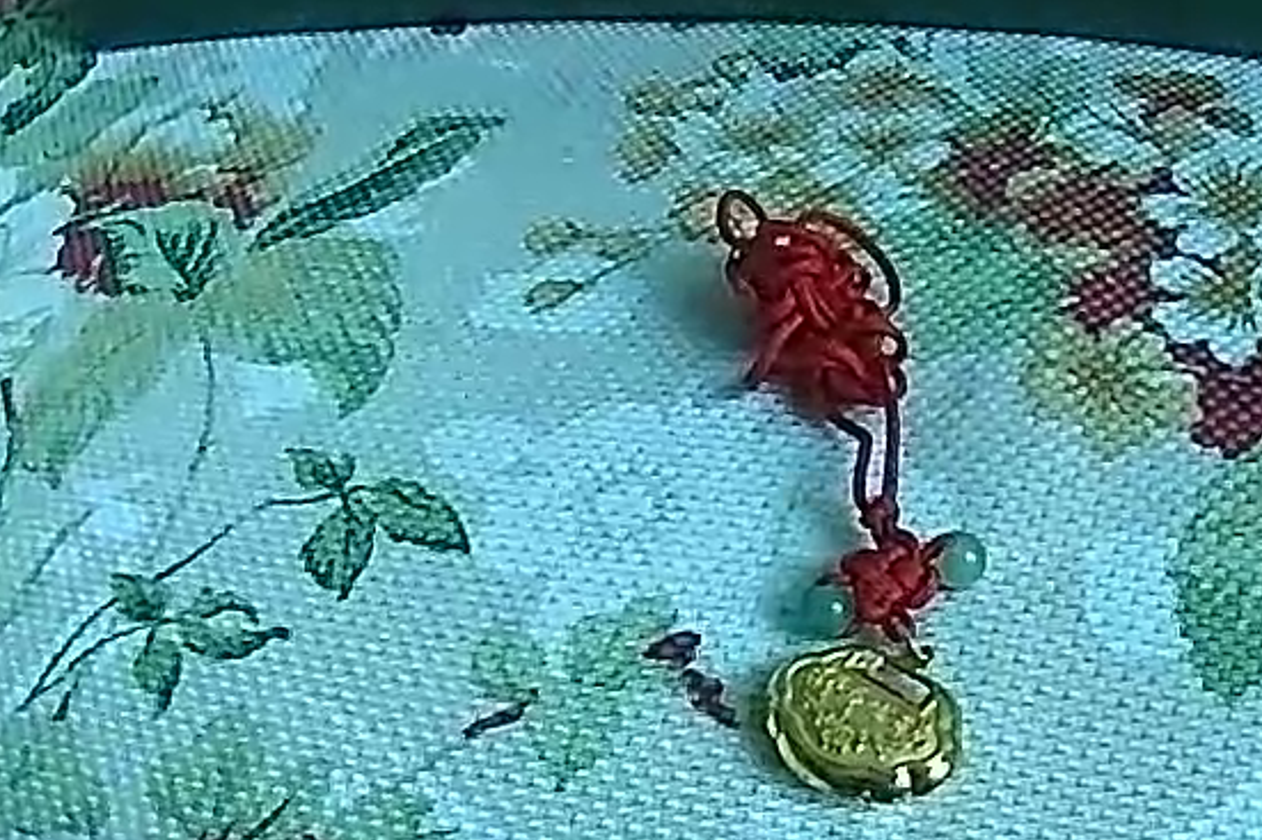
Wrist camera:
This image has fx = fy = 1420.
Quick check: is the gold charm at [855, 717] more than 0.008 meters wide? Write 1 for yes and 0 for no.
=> 1
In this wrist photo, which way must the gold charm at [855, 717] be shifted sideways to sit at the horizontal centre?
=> left
